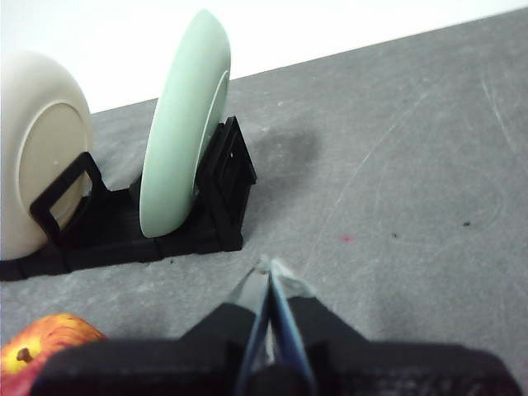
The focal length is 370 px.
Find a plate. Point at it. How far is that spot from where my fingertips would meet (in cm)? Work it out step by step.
Where the fingertips would meet: at (270, 268), depth ≈ 13.4 cm
Plate: at (190, 109), depth ≈ 24.7 cm
Forward = object depth - fingertip depth = 24.7 - 13.4 = 11.3 cm
Right of the fingertips ≈ -5.3 cm
Down from the fingertips ≈ -8.4 cm
Total distance = √(forward² + right² + down²) = √(11.3² + (-5.3)² + (-8.4)²) = 15.0 cm
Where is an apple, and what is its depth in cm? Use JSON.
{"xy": [58, 332], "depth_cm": 21.3}
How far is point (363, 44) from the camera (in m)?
0.696
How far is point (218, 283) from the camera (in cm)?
30.4
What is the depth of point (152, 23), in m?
0.709
